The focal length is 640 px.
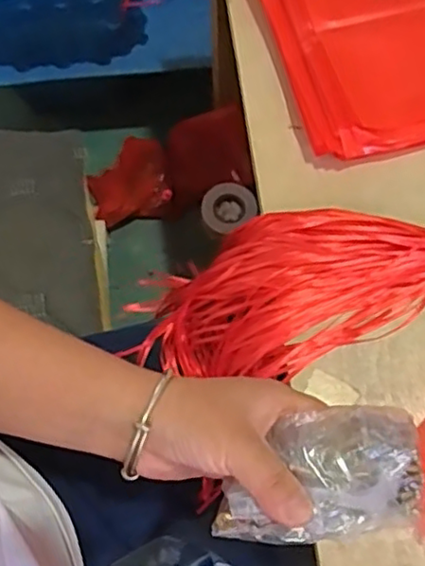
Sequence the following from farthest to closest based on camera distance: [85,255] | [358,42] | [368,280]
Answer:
[85,255], [358,42], [368,280]

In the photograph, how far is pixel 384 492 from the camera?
318 mm

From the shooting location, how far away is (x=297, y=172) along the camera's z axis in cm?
51.8

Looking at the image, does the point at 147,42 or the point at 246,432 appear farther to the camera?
the point at 147,42

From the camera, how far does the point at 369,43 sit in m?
0.531

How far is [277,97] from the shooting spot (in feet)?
1.753

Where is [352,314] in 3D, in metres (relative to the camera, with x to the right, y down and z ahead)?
(0.104, 0.024, 0.476)

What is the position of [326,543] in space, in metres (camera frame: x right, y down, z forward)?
(0.078, 0.180, 0.427)

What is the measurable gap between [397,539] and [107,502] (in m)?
0.236

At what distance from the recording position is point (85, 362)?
1.142 ft

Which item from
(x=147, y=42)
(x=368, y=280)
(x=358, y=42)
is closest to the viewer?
(x=368, y=280)

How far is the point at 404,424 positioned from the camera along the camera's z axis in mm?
345

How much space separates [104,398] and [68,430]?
32mm

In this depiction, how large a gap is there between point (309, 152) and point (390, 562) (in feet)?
1.031

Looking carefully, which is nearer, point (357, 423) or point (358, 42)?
point (357, 423)

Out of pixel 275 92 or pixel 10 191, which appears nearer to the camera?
pixel 275 92

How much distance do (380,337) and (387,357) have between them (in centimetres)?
1.5

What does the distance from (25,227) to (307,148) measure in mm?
338

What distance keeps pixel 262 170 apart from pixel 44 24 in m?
0.573

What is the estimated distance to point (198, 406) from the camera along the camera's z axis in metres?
0.335

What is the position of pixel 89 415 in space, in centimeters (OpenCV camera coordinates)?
(-6.6, 7.2, 34.2)

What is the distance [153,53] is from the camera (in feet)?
2.901

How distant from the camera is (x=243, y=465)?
1.046 feet
